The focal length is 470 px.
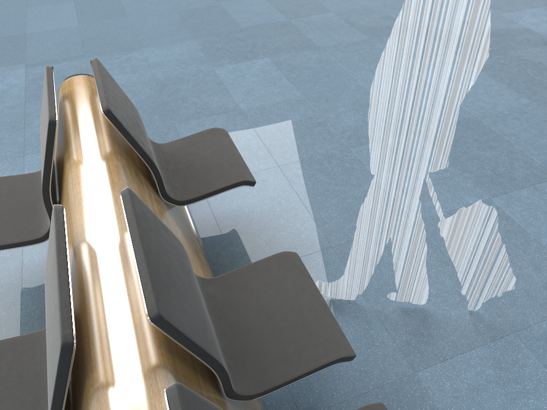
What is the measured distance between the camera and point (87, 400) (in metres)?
1.07

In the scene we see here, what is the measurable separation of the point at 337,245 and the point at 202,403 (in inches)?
59.7

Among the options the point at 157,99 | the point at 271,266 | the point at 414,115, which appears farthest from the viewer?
the point at 157,99

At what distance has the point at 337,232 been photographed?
248cm

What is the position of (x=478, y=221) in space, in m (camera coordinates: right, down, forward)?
(0.76, 0.06, 1.76)

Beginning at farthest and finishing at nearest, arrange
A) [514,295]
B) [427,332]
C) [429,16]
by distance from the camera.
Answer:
[514,295], [427,332], [429,16]

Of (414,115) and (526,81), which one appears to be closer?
(414,115)

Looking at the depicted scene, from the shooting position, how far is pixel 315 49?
4183 mm

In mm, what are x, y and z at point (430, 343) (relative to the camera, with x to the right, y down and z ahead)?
(658, 580, 1982)

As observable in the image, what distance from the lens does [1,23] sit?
4.81 m

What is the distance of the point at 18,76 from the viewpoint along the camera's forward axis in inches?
154

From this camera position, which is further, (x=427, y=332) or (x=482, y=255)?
(x=427, y=332)

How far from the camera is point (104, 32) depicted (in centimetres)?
458

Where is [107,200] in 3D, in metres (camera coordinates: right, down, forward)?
(-0.53, -0.01, 1.50)

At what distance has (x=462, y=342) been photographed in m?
1.98

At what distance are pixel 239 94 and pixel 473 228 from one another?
2286 mm

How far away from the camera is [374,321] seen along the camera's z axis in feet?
6.79

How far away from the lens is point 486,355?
1.94 metres

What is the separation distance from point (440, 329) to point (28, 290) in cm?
190

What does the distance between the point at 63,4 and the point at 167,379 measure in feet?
17.4

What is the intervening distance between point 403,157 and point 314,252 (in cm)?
90

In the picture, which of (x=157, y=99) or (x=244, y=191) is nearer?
(x=244, y=191)

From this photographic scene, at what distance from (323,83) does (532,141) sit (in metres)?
1.53
